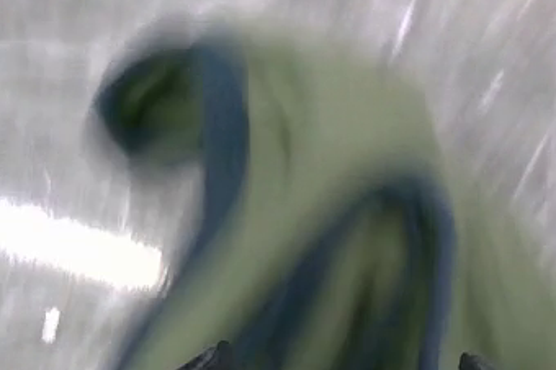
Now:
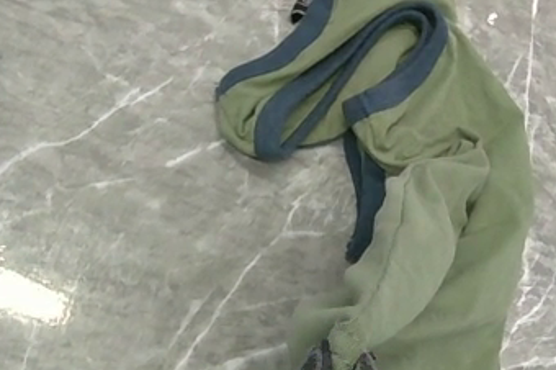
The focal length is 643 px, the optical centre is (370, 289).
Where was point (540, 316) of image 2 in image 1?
out of view
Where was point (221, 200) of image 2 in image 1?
out of view
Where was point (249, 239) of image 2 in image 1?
out of view
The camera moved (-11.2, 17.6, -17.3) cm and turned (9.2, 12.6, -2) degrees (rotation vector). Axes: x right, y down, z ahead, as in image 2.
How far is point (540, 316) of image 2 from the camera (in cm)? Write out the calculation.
Same point in image 1: out of view, so can't triangulate
Estimated depth ≈ 51.8 cm
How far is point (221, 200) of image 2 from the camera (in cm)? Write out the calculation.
Same point in image 1: out of view, so can't triangulate
Estimated depth ≈ 40.5 cm
